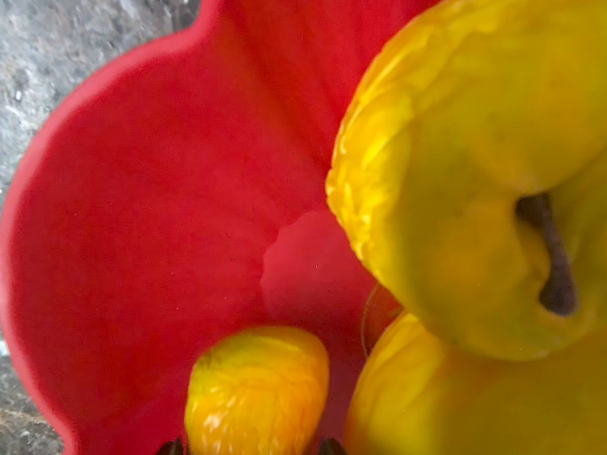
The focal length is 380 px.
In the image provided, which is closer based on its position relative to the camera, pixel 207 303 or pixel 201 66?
pixel 201 66

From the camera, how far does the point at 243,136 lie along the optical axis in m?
0.092

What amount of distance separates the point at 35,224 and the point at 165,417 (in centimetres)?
6.5

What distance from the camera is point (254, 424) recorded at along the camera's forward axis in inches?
3.09

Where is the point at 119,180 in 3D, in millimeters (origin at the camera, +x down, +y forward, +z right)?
(-9, 76, -39)

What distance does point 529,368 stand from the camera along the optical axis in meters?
0.087

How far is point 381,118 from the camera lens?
7.5 cm

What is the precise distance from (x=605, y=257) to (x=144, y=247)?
9.2 centimetres

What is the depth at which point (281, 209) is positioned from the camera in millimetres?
119

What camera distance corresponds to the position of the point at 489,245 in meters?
0.072

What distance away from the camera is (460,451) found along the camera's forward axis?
8.7 cm

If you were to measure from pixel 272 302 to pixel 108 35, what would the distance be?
94mm

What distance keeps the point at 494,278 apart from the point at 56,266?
8.5cm

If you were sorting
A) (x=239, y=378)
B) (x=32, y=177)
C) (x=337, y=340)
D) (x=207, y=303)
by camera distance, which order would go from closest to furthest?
1. (x=32, y=177)
2. (x=239, y=378)
3. (x=207, y=303)
4. (x=337, y=340)

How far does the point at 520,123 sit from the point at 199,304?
0.286ft

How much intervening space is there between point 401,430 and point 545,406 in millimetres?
29

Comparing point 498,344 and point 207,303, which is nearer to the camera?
point 498,344

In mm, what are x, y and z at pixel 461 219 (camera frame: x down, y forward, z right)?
(-1, 71, 26)

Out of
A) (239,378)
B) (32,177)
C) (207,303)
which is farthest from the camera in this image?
(207,303)

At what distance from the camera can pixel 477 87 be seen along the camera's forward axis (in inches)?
2.67

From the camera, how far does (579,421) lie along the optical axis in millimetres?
86

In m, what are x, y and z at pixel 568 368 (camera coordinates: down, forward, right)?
(0.027, 0.087, 0.053)

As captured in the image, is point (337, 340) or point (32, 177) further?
point (337, 340)
